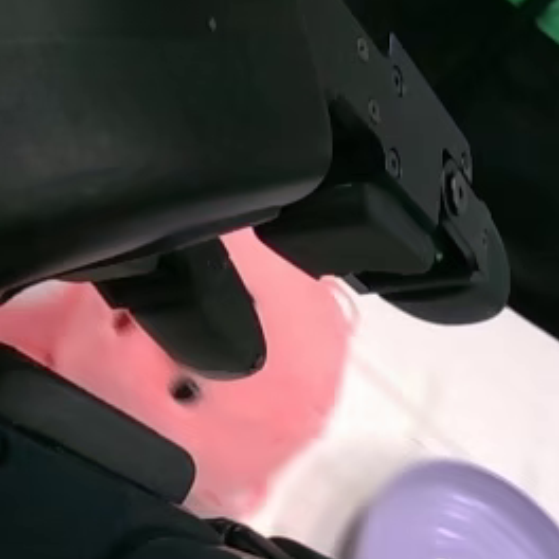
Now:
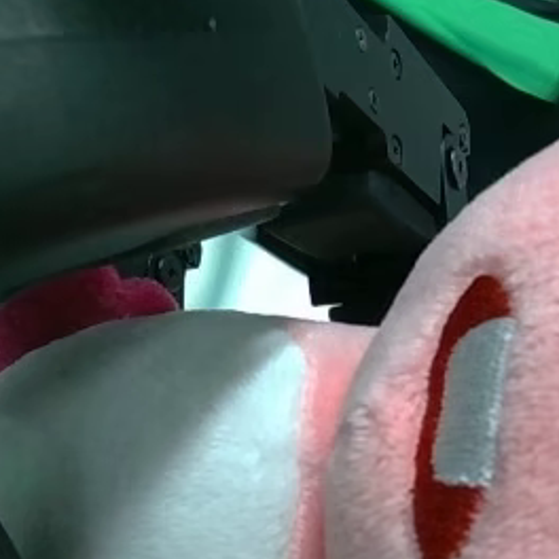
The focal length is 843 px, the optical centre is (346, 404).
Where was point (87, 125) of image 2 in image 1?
on the gripper
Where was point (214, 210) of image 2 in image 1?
on the gripper
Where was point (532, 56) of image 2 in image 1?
out of view
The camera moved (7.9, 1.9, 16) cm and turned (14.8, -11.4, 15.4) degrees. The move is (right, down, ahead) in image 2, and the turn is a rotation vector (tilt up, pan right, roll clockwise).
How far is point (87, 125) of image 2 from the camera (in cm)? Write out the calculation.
In image 1: it moves with the camera, so can't triangulate
Depth: about 6.8 cm
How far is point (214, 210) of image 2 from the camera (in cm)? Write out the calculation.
In image 1: it moves with the camera, so can't triangulate
Depth: about 8.2 cm
